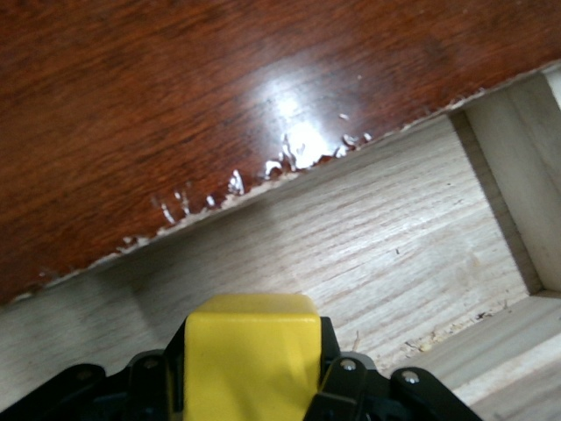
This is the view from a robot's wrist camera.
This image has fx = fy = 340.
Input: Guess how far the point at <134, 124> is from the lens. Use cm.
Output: 8.9
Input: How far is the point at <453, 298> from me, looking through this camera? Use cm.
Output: 18.2
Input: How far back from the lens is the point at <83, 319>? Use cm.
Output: 16.5
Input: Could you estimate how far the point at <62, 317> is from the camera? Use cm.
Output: 16.4
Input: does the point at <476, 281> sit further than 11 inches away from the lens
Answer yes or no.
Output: No.
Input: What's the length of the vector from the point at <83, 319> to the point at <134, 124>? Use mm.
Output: 122
